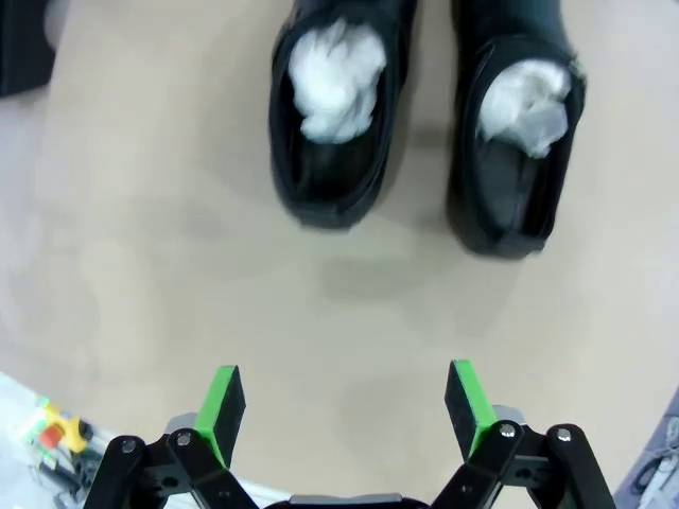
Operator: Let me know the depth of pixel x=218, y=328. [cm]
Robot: Pixel x=218, y=328 sits about 32.8 cm away.
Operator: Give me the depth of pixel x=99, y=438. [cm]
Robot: Approximately 57.5 cm.
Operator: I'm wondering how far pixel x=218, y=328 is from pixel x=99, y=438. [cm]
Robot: Best guess: 50.5 cm.
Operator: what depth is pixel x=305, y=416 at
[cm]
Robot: It's 34.2 cm away.
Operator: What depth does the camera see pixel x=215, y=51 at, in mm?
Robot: Pixel x=215, y=51 sits about 269 mm away.
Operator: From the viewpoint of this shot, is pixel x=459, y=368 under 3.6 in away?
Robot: No.
